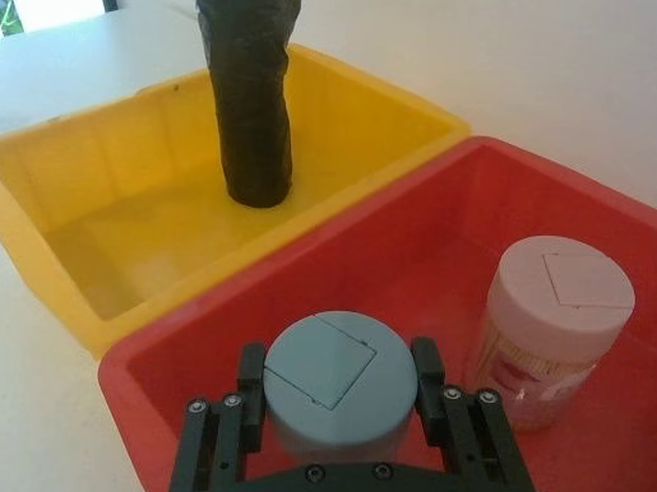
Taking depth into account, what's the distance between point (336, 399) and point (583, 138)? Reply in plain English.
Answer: Point (336, 399) and point (583, 138) are 25.1 cm apart.
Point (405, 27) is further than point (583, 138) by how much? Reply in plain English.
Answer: Point (405, 27) is more remote from the camera than point (583, 138) by 5.9 cm.
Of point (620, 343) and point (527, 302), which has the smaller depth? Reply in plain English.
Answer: Of point (620, 343) and point (527, 302), the lower depth value goes to point (527, 302).
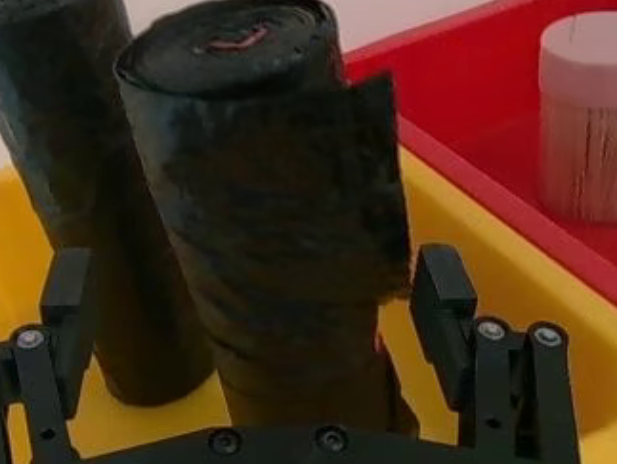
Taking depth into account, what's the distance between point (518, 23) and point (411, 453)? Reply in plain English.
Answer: Point (518, 23) and point (411, 453) are 36.0 cm apart.
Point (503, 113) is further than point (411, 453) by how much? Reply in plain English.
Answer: Point (503, 113) is more remote from the camera than point (411, 453) by 33.2 cm.
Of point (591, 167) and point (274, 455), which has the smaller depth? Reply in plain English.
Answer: Of point (591, 167) and point (274, 455), the lower depth value goes to point (274, 455).
